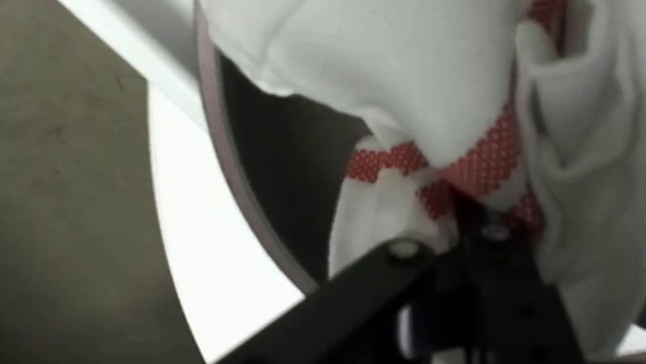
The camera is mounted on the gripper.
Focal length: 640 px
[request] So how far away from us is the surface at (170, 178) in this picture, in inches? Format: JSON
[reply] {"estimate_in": 11.2}
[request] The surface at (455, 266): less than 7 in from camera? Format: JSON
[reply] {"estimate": true}
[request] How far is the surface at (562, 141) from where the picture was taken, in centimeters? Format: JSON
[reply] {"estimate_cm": 12.5}
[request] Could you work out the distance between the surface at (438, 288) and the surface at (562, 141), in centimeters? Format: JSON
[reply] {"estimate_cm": 3.9}
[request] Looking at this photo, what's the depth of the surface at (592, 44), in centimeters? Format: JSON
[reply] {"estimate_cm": 11.5}
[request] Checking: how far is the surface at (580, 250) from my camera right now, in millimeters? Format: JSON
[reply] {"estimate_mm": 126}
